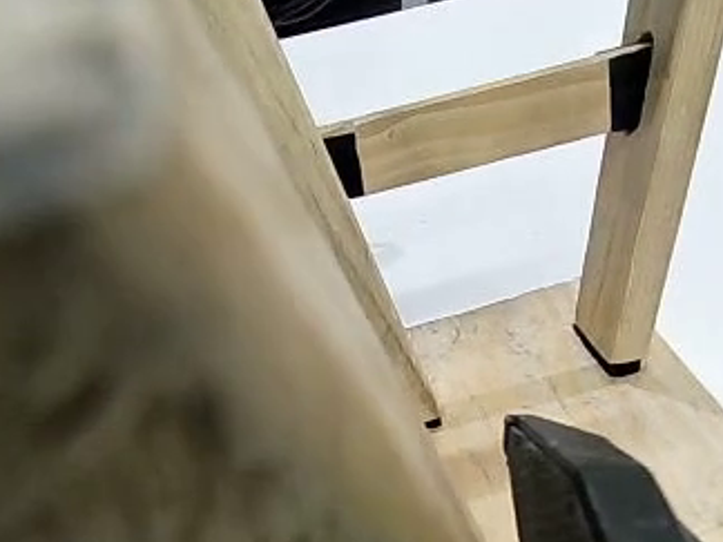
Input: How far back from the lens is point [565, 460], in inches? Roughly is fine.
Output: 3 in
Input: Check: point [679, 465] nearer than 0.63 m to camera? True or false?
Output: true
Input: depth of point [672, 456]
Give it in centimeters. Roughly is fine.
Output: 26 cm
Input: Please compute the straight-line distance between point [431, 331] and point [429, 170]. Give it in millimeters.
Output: 124 mm
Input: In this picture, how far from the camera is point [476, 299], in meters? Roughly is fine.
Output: 0.37 m
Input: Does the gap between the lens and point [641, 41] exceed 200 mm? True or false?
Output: true
